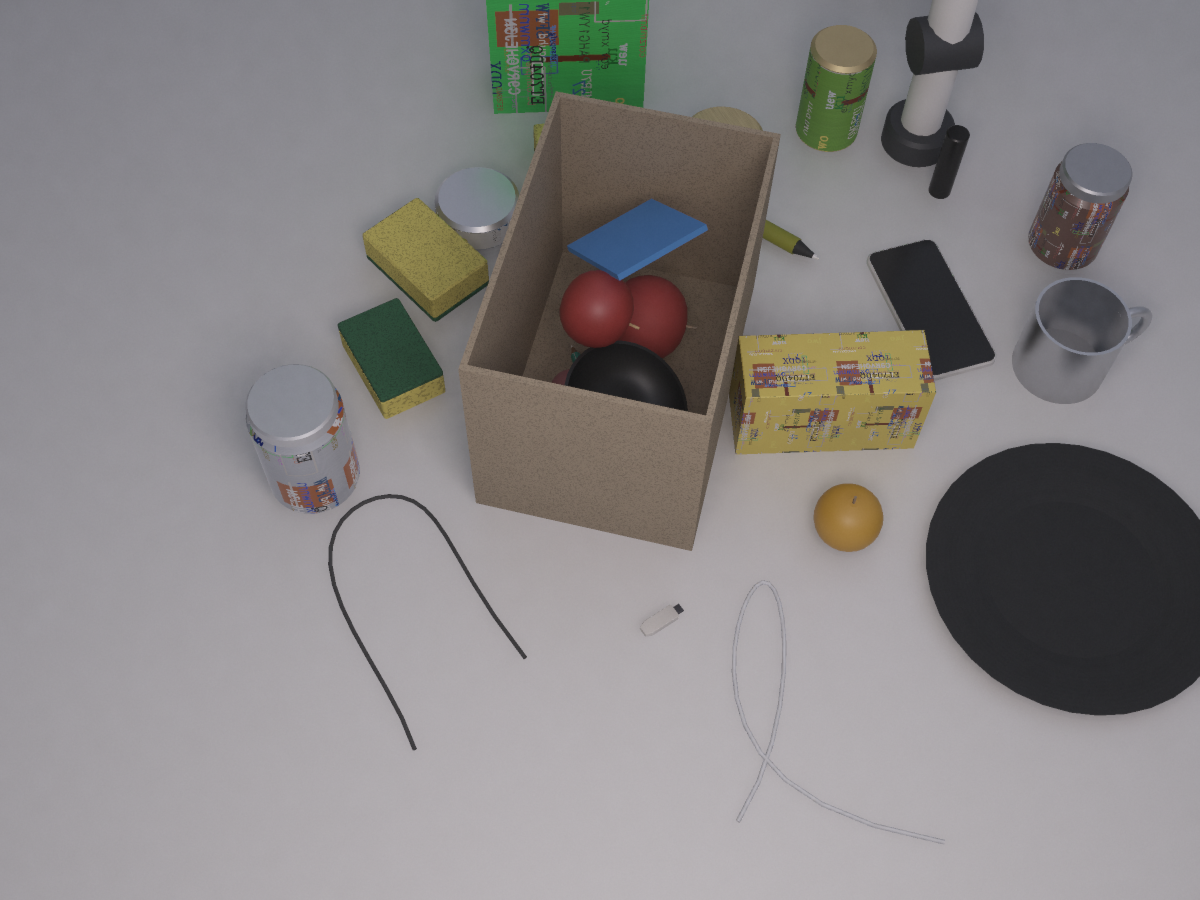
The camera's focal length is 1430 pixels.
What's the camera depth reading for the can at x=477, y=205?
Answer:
1.4 metres.
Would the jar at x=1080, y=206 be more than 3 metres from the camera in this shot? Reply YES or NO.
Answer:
NO.
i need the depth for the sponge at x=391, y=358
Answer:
1.3 metres.
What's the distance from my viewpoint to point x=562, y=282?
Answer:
1.4 metres.
